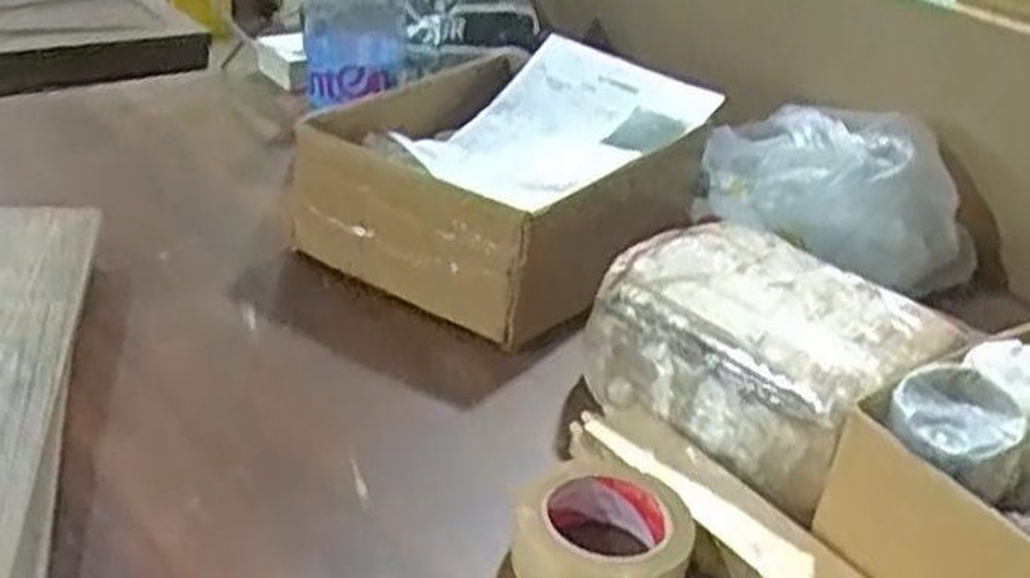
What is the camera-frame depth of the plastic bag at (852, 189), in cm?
100.6
